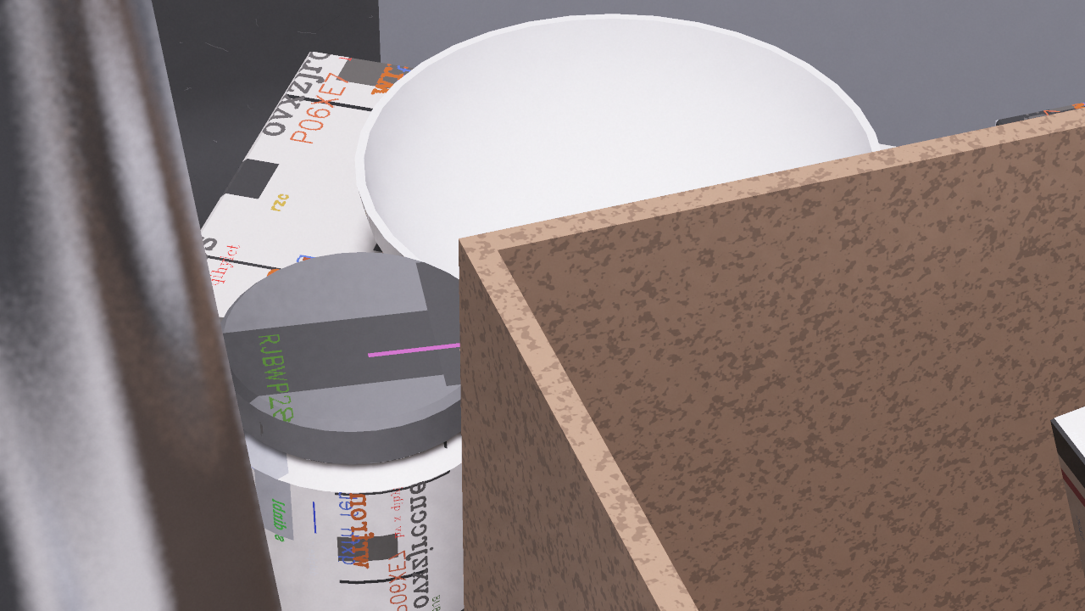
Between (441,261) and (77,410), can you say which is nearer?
(77,410)

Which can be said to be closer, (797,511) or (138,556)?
(138,556)

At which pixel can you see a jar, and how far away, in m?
[354, 429], 0.725 m

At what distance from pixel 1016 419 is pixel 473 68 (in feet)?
1.064

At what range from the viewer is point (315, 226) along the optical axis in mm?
1003

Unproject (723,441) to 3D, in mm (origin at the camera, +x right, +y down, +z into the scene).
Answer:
(44, 33, 694)

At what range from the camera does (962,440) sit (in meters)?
0.724

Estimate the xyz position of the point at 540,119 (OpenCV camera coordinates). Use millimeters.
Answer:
(-1, -66, 1008)

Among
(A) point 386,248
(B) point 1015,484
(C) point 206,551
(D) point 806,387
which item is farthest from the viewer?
(A) point 386,248

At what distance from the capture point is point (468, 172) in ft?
3.258

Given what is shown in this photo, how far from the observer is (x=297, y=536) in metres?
0.748

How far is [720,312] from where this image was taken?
66.8cm

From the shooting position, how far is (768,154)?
39.10 inches

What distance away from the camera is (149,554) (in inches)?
19.97

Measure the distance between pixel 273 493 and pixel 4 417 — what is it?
26.2cm

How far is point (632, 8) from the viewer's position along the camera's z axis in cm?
117.4

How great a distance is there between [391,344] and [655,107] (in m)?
0.285

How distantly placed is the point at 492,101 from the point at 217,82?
4.616ft
